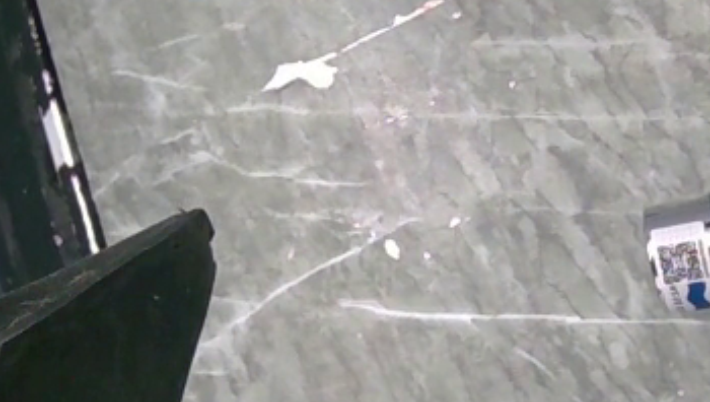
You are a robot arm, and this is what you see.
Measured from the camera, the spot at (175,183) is 40.8 centimeters away.
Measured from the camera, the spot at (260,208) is 38.8 centimeters away.
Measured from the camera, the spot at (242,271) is 39.3 centimeters away.
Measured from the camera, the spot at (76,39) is 43.3 centimeters away.
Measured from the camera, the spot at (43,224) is 44.1 centimeters away.
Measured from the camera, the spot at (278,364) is 38.5 centimeters away.
